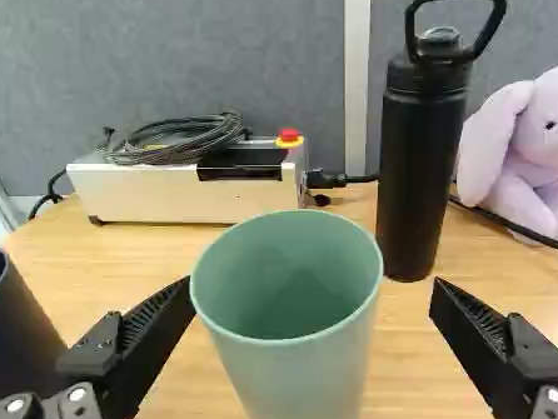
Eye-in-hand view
Could you work out the distance between the pale green cup at <300, 392> and the black bottle at <419, 153>? I need it in centimeters. Tell me briefly.
=> About 20.6 cm, straight-line.
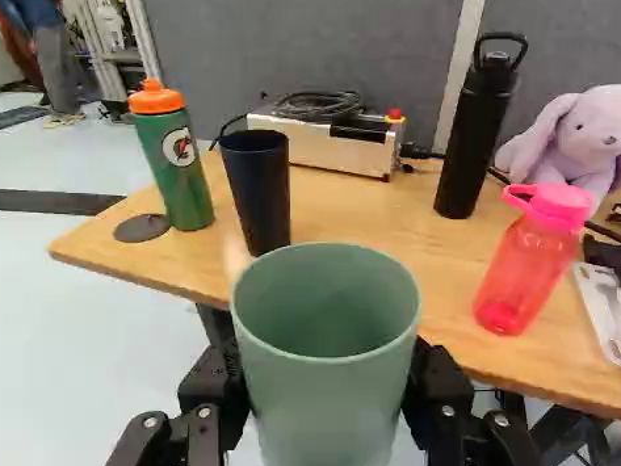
Could you work out the distance between the pink bottle at <529, 268> and the table at <435, 293>? I need it in centimeters. Tell me briefly.
=> About 12.6 cm, straight-line.
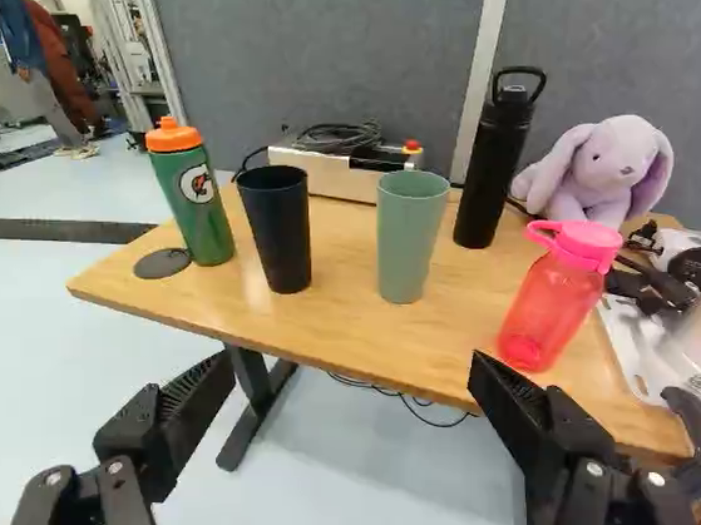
Could you work out the distance between the black cup at <275, 229> and point <38, 171>? I need it in centimeters. Tell me briefly.
=> About 387.3 cm, straight-line.
